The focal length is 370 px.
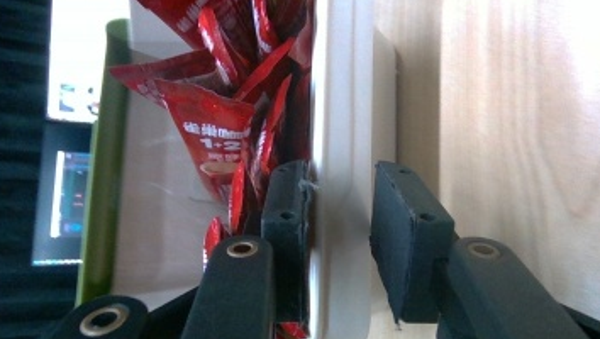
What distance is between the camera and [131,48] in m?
0.187

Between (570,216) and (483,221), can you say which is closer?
(570,216)

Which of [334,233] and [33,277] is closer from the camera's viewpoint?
[334,233]

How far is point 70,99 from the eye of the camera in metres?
1.696

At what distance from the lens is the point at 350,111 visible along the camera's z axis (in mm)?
96

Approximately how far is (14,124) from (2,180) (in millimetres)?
264

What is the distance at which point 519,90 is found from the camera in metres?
0.110

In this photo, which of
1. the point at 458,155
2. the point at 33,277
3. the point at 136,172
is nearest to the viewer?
the point at 458,155

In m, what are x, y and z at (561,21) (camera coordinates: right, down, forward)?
(0.071, -0.040, 0.099)

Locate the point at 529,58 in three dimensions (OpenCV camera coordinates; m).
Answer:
(0.068, -0.033, 0.107)

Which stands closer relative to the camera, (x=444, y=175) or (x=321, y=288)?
(x=321, y=288)

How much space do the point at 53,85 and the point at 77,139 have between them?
11.26 inches

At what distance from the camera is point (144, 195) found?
0.202 metres

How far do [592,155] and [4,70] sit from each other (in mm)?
2249

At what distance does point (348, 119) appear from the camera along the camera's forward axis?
96 mm

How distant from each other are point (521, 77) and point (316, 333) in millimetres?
94

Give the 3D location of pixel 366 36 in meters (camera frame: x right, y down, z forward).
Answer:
(0.019, -0.037, 0.102)

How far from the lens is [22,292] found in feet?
5.423

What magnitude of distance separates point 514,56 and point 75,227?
6.148 feet

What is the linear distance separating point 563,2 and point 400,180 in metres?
0.068

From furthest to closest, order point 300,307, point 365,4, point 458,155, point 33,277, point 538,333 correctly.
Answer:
point 33,277, point 458,155, point 365,4, point 300,307, point 538,333

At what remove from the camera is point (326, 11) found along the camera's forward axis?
0.319 ft

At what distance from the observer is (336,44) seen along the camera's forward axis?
9.7 cm
